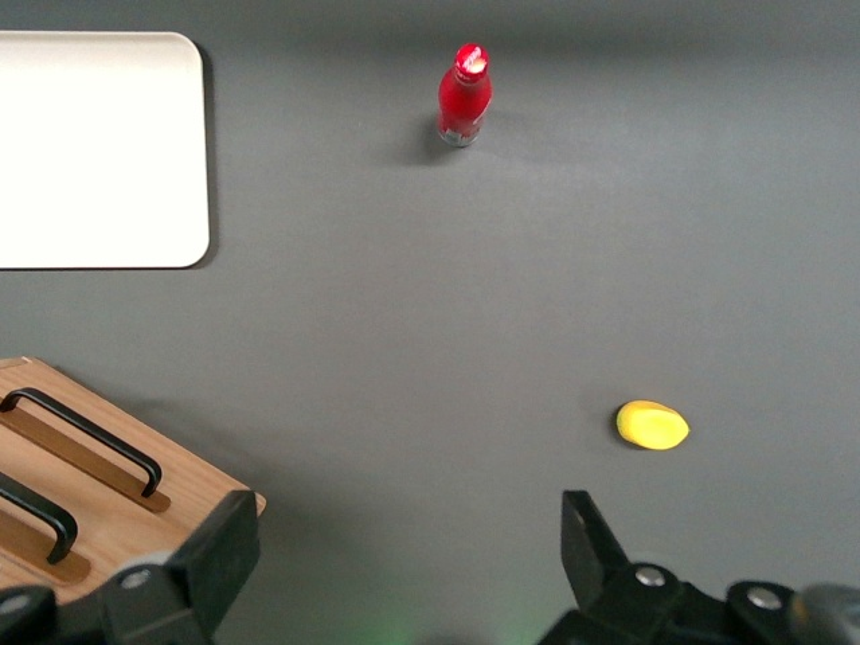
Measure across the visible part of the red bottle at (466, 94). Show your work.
True size ≈ 5.2 cm
Opposite edges: (438, 94), (491, 94)
Apparent size = 491 - 438 = 53 px
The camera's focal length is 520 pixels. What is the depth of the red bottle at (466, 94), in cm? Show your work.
Distance from the camera = focal length * true size / apparent size = 520 * 5.2 / 53 = 51.0 cm
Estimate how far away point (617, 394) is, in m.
0.653
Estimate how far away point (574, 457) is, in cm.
65.9
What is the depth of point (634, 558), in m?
0.673
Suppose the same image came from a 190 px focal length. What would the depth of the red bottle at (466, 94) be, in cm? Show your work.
Distance from the camera = focal length * true size / apparent size = 190 * 5.2 / 53 = 18.6 cm
